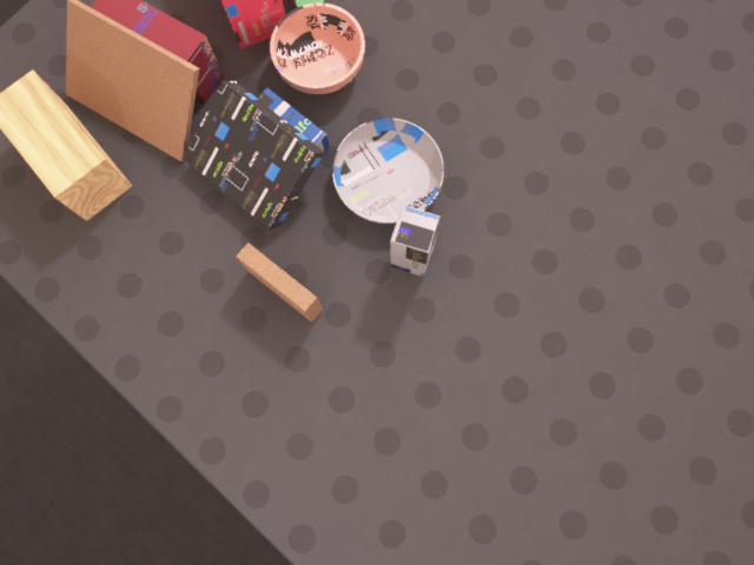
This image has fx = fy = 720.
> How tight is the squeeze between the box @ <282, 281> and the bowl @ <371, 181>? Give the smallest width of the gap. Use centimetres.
9.0 cm
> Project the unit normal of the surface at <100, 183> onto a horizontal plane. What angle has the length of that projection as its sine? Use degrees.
90°
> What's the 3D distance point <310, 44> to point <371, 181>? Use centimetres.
16.7 cm
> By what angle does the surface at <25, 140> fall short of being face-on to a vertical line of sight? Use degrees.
0°
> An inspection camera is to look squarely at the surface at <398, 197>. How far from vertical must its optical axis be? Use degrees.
0°
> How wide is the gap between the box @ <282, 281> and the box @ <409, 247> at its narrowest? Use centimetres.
7.8 cm
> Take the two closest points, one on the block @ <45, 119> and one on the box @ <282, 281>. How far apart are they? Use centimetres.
15.2 cm
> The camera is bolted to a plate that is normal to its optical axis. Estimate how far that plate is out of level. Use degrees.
13°
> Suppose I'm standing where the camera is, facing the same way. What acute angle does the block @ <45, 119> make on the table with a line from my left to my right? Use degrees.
50°
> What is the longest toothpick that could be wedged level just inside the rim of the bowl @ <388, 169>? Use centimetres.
10.6 cm
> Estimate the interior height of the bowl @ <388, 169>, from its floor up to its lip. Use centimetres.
2.1 cm
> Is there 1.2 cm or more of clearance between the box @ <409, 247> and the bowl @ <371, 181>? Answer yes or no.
no
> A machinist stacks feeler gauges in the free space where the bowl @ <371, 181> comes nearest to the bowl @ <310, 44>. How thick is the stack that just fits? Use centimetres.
4.6 cm
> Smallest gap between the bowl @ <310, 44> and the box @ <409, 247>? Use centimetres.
15.8 cm
